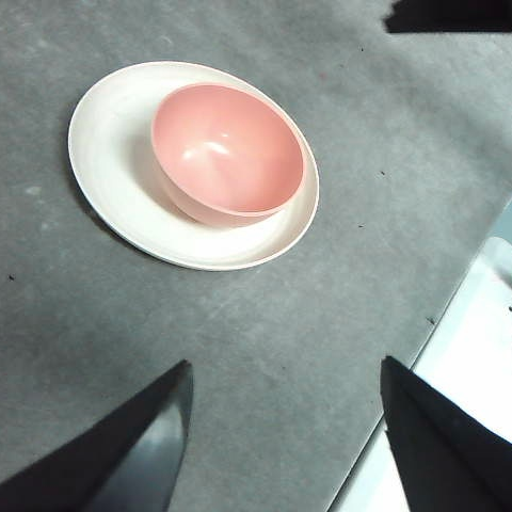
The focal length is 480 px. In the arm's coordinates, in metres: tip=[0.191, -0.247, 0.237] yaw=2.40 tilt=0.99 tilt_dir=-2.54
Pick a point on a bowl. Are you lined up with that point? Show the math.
Bowl: pixel (228, 149)
Spot straight below the gripper: (173, 497)
Gap right in the picture ≈ 0.008 m
Gap up in the picture ≈ 0.268 m
Picture right, in the arm's axes = (cos(yaw), sin(yaw)) = (cos(2.40), sin(2.40)) = (-0.737, 0.675)
Picture up, in the arm's axes = (-sin(yaw), cos(yaw)) = (-0.675, -0.737)
Move = gap right × picture right + gap up × picture up = 0.008 × (-0.737, 0.675) + 0.268 × (-0.675, -0.737) = (-0.187, -0.192) m
New position = tip + move = (0.191, -0.247) + (-0.187, -0.192) = (0.004, -0.439) m
Distance to move = √((-0.187)² + (-0.192)²) = 0.268 m
Lined up (within 0.02 m)? 0.268 ≥ 0.02, so no
